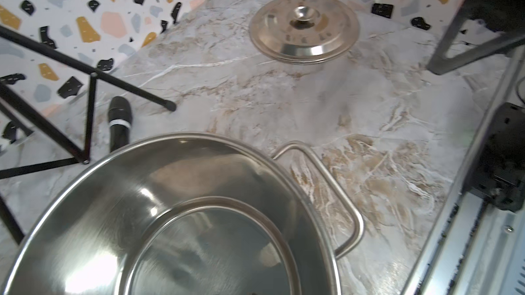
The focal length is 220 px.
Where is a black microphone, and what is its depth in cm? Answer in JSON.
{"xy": [119, 113], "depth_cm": 42.7}
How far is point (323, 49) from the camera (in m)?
0.507
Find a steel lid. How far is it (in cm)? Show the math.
Position in the image: (304, 27)
Endpoints: (249, 29), (359, 29)
Apparent span = 359 − 249 = 110 px
Physical span ≈ 26.5 cm
Distance from the camera = focal length × physical span ÷ apparent span = 220 × 26.5 ÷ 110 = 53.0 cm
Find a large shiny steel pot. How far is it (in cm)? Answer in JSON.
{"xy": [185, 220], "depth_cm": 36.1}
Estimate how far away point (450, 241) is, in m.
0.320
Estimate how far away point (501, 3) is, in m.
0.190
